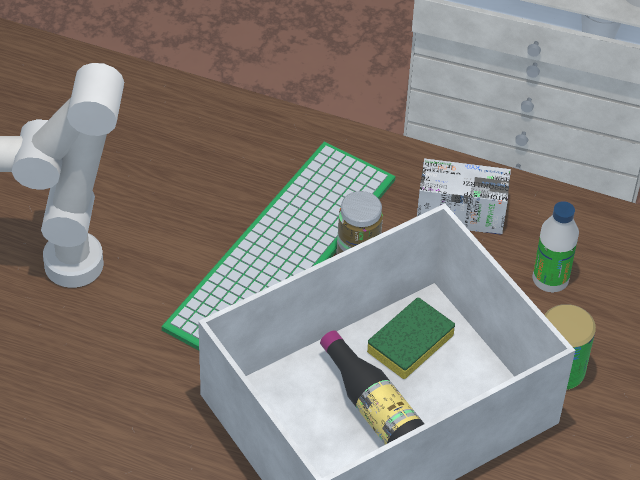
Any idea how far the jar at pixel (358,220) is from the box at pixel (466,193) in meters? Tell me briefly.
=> Approximately 0.19 meters.
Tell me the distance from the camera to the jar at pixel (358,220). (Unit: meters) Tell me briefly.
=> 2.67 meters from the camera.
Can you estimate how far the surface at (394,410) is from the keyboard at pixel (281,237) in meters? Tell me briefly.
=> It comes to 0.38 meters.
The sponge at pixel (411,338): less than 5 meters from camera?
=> Yes.
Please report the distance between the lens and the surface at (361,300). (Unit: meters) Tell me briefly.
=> About 2.67 meters.
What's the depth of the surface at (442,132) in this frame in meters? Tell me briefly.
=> Depth: 4.08 meters.
